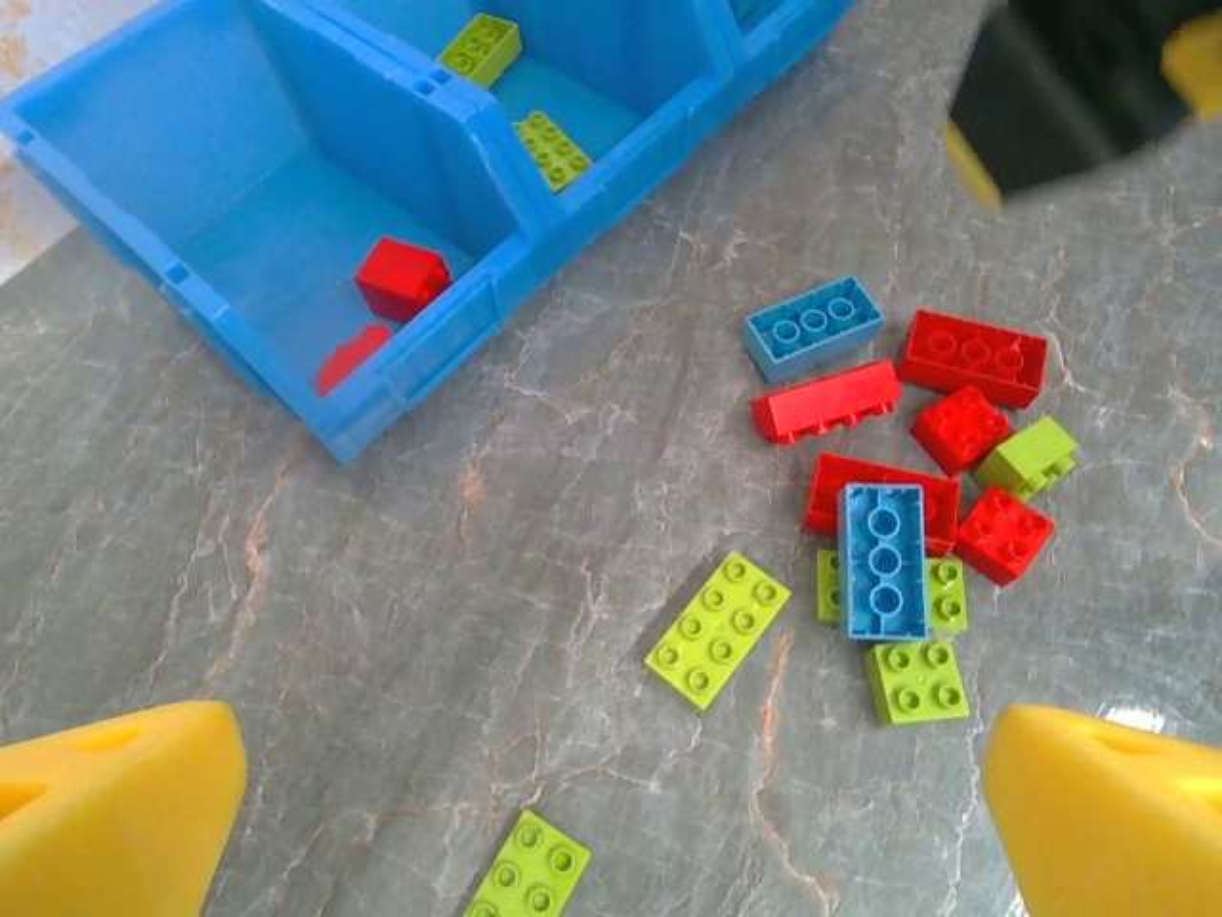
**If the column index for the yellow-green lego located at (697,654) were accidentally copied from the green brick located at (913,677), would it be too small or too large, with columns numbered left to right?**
too large

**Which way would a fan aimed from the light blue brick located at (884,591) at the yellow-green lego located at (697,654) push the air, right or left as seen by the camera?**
left

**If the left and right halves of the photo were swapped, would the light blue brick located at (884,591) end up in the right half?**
no

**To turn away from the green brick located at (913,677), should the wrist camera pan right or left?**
left

